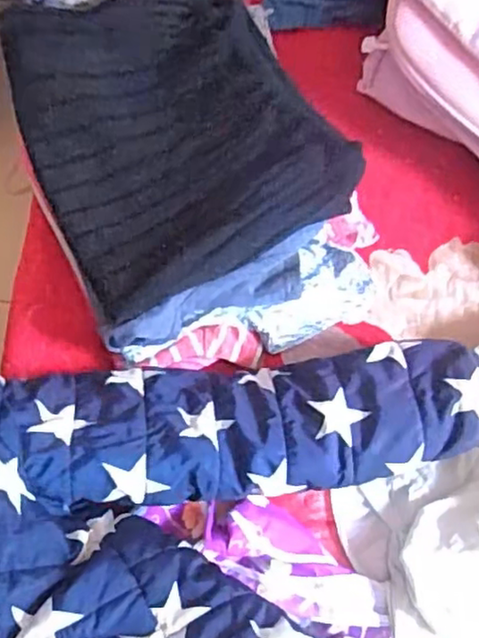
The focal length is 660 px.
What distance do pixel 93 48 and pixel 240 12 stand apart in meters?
0.175

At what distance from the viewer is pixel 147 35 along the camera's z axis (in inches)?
34.08

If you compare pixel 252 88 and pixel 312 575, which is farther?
pixel 252 88

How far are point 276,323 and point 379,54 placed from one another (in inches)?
13.71

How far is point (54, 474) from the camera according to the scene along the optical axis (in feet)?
1.842

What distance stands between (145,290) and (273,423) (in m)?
0.192

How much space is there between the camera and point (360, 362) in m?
0.653

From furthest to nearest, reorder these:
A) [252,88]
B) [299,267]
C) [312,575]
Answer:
[252,88] > [299,267] > [312,575]

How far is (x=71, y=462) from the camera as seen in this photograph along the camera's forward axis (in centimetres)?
56.8

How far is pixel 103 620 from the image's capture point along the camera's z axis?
46.3cm

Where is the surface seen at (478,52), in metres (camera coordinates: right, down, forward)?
(0.244, -0.256, 0.759)

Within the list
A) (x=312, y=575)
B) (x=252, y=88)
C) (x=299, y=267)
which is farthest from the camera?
(x=252, y=88)

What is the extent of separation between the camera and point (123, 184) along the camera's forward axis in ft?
2.559

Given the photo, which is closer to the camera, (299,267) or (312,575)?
(312,575)

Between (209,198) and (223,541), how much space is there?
369 mm

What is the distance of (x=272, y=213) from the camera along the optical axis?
0.729 meters

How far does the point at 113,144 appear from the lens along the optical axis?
0.806m

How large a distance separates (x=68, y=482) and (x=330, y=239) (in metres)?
0.400

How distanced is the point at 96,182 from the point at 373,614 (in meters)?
0.545

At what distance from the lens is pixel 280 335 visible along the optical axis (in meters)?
0.744

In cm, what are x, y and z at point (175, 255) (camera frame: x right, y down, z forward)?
(-6.6, -5.5, 71.1)

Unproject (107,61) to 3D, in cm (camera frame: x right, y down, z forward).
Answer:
(-15.2, -27.8, 85.7)
